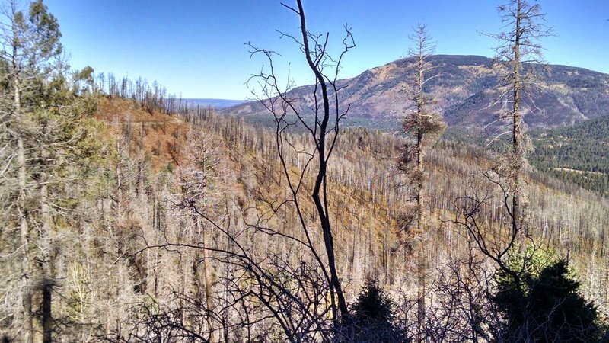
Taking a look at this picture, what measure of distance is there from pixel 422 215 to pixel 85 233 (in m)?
8.74

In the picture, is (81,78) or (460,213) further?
(81,78)

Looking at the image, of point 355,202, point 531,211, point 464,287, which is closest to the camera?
point 464,287

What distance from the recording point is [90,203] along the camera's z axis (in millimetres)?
8578

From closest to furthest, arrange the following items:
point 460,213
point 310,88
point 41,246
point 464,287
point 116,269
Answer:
point 310,88 → point 464,287 → point 460,213 → point 41,246 → point 116,269

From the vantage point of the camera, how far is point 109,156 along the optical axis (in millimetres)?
10617

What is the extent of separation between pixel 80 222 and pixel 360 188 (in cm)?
7212

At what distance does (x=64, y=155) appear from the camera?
289 inches

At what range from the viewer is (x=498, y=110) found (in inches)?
321

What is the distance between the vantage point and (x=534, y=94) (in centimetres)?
819

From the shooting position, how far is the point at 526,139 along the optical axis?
7.80 meters

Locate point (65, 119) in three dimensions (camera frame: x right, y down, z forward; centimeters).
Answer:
(-568, -124, 781)

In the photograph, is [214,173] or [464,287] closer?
[464,287]

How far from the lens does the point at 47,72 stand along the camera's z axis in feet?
23.9

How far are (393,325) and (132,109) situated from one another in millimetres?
83537

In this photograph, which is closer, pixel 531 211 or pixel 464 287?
pixel 464 287

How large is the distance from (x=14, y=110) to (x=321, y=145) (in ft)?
24.8

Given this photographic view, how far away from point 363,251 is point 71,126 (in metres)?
44.9

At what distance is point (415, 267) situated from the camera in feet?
30.7

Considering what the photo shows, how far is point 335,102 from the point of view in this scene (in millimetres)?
1600

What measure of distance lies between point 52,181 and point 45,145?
0.77 metres

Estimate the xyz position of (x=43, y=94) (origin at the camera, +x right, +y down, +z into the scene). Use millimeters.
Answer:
(-5829, -1710, 7359)

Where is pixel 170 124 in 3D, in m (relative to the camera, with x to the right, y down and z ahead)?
(-29.32, -10.28, 72.25)
